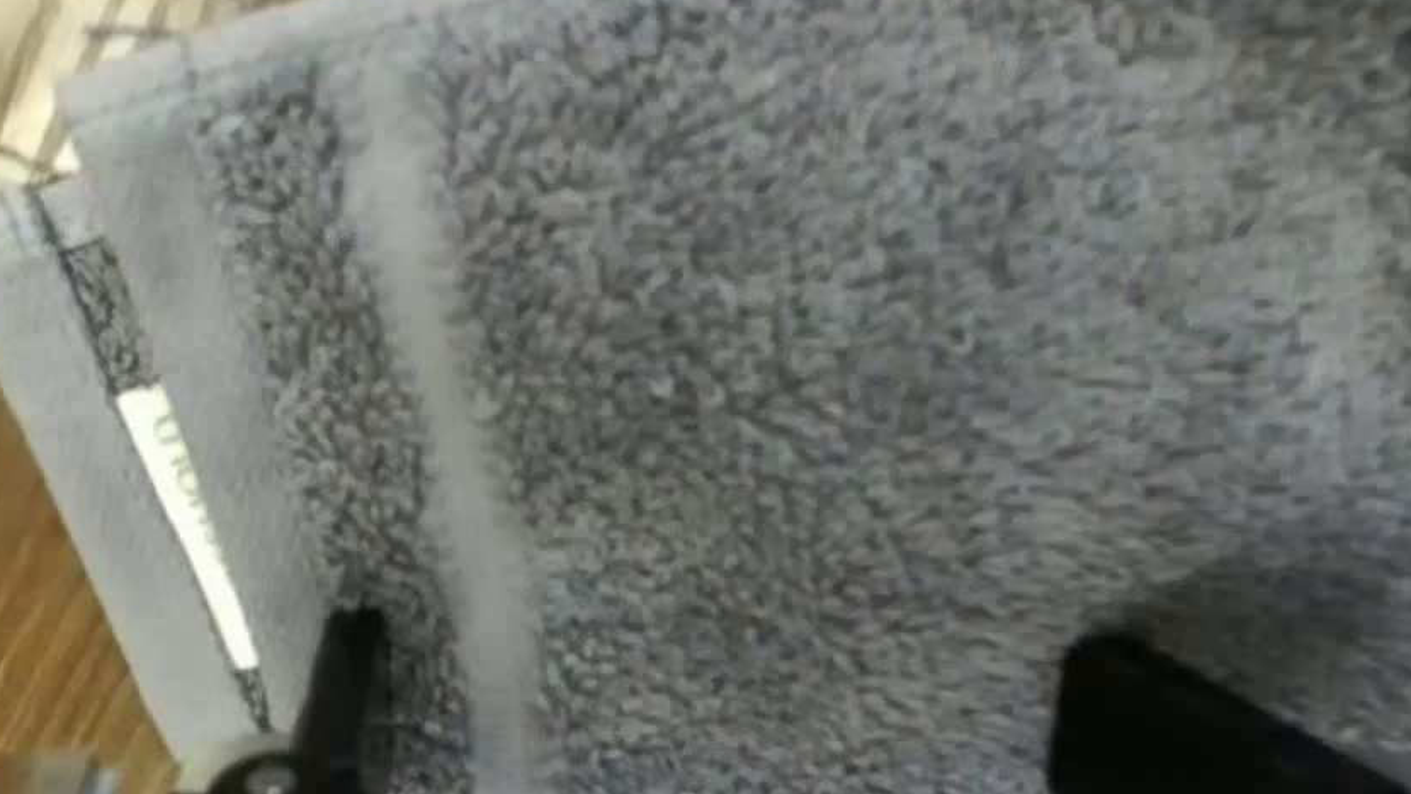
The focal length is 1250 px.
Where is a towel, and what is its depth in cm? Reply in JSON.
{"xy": [833, 294], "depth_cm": 14.0}
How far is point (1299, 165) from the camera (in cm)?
13.0
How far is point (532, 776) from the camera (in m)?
0.169
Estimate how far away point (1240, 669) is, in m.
0.152
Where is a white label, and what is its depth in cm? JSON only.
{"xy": [147, 410], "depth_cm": 16.0}
